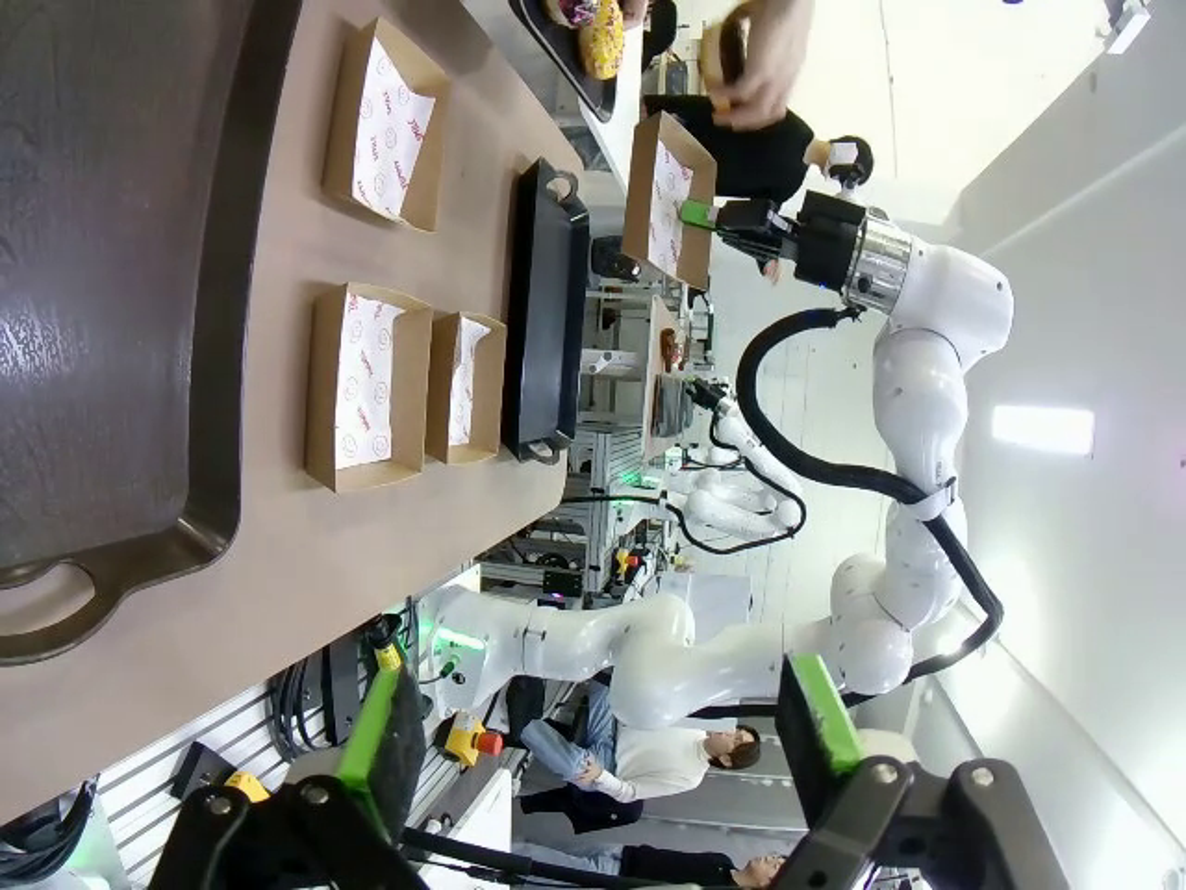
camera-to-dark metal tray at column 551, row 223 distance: 93 cm
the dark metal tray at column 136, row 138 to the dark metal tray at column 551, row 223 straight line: 72 cm
